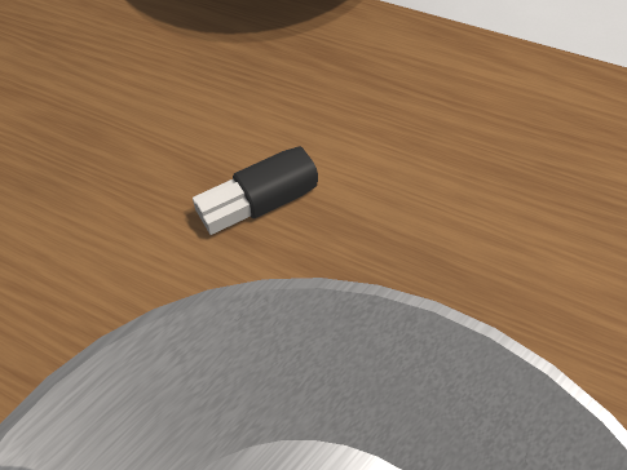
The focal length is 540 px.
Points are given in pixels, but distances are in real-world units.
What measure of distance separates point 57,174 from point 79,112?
0.098ft

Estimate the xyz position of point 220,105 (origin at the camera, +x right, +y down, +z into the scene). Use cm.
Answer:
(-3.6, -4.9, 20.5)

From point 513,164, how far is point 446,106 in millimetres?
33

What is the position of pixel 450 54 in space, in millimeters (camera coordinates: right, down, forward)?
(53, -71, 221)

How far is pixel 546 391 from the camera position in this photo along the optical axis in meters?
0.130

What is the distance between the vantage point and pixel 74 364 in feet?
0.414

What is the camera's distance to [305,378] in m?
0.140

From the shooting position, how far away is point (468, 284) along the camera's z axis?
0.554 ft

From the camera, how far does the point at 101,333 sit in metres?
0.156

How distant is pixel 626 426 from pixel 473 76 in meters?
0.131

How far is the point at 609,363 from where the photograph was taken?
0.158m

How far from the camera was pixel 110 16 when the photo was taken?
0.755 feet

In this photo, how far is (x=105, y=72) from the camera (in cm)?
21.2

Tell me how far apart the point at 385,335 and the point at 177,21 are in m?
0.166
